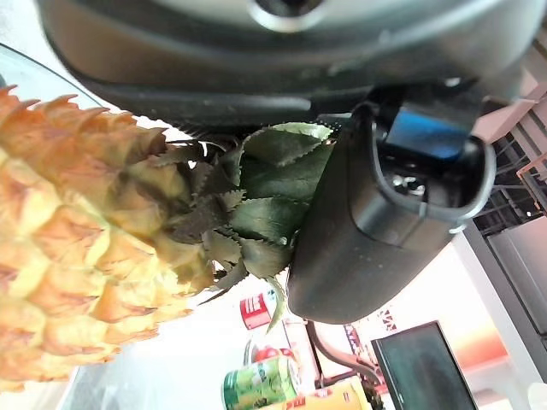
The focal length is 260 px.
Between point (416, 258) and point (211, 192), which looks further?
point (211, 192)

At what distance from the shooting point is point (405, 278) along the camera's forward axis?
0.244ft

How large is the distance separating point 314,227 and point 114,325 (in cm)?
8.3

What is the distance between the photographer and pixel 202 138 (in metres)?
0.08

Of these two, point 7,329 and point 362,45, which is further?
point 7,329

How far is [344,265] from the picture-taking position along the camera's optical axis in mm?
72

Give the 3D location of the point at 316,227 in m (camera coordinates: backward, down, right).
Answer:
(-0.078, 0.004, 0.009)

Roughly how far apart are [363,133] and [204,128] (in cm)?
4.6

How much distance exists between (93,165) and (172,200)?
1.07 inches

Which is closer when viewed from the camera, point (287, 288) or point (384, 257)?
point (384, 257)

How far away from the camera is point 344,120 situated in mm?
69

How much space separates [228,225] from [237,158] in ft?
0.08

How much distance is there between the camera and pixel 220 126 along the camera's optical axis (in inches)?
2.97

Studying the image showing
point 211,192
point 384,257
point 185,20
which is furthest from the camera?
point 211,192

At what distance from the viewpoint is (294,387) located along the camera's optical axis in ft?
1.15

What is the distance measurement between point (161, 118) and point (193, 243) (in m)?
0.05

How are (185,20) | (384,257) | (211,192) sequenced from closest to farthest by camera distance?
(185,20) < (384,257) < (211,192)

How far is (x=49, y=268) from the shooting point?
83 mm

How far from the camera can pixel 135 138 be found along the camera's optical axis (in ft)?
0.31

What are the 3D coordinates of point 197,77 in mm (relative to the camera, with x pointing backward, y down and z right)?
(-53, -28, -18)

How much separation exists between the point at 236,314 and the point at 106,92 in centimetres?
48.3

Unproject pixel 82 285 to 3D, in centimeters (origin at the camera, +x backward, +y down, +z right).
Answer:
(-8.9, 2.4, -7.0)

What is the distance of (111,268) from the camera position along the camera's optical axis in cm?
9.1
